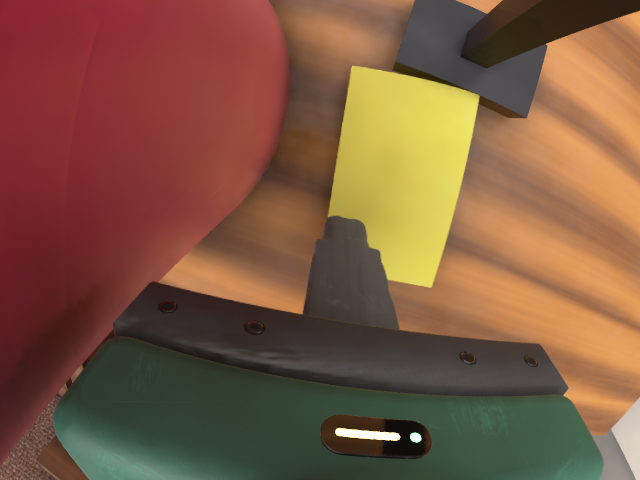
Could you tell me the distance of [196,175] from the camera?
4.52 inches

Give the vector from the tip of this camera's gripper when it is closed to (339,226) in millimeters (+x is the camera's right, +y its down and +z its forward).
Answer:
(-3, -5, -21)

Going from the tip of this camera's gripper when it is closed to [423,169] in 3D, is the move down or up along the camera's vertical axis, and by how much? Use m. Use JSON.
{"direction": "up", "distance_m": 0.047}

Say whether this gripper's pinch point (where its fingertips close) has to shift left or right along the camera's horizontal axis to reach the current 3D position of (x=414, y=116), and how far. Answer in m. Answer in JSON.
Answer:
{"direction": "right", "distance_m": 0.051}

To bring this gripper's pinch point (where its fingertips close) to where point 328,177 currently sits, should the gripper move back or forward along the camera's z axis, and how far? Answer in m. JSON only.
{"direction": "forward", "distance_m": 0.073}

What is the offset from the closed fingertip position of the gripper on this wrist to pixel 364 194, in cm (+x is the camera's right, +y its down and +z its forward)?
(1.9, -3.0, 4.1)

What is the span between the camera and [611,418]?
307 millimetres

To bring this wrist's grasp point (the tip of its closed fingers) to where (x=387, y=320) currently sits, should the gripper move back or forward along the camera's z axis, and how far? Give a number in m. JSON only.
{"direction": "back", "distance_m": 0.089}

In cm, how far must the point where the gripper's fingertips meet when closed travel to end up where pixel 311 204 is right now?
8.9

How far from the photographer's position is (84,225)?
0.06 meters

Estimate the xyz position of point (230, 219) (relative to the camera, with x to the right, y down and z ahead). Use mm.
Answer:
(-80, -18, 284)

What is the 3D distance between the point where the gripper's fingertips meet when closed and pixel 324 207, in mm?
86

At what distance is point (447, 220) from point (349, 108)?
105mm

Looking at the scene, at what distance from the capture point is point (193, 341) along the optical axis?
0.06 metres

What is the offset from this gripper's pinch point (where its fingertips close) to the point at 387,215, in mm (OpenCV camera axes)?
(35, -16, 43)

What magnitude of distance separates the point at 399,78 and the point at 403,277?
0.477 feet

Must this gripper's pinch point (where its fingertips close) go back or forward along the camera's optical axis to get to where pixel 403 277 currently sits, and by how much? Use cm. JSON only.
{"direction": "forward", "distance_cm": 5.8}

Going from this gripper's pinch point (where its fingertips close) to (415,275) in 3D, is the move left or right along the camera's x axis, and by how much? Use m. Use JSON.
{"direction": "right", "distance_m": 0.061}

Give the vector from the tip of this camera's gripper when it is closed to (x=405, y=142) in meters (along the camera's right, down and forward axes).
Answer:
(0.045, -0.064, 0.023)

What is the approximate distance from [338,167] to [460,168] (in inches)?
3.39
